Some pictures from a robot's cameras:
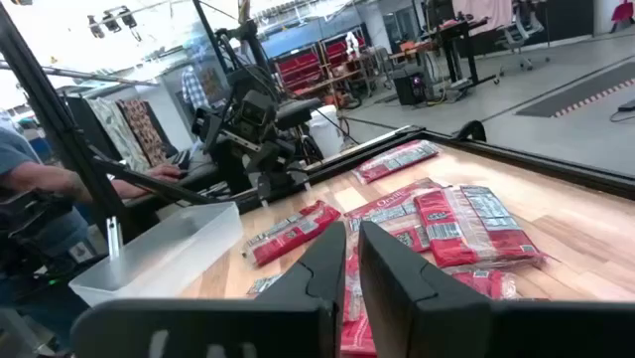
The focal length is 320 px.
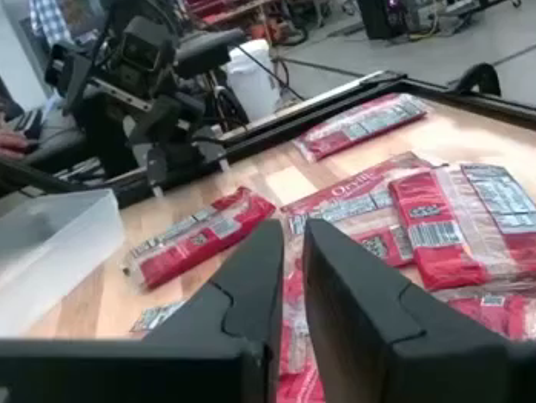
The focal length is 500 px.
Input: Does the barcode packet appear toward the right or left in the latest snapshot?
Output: right
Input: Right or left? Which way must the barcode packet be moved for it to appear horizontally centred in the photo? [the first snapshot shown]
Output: left
